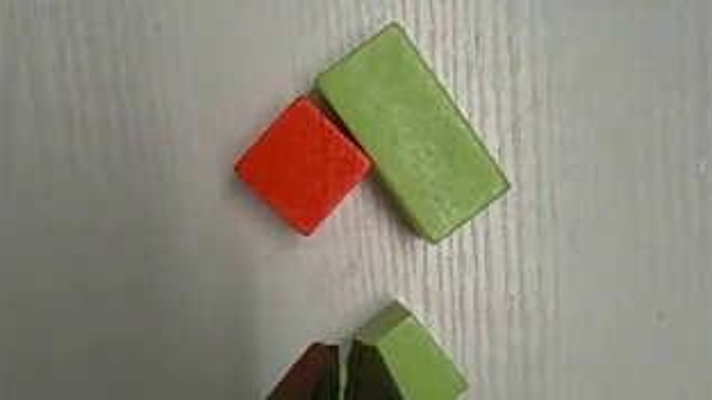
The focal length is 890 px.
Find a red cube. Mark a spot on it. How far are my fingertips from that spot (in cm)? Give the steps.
Where the fingertips would meet: at (342, 367), depth ≈ 14.9 cm
Red cube: at (301, 164), depth ≈ 21.3 cm
Ahead = object depth - fingertip depth = 21.3 - 14.9 = 6.4 cm
Right of the fingertips ≈ -1.3 cm
Down from the fingertips ≈ -4.1 cm
Total distance = sqrt(ahead^2 + right^2 + down^2) = sqrt(6.4^2 + (-1.3)^2 + (-4.1)^2) = 7.7 cm
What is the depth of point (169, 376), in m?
0.24
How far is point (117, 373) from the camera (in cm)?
23.7
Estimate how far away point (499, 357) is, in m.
0.25
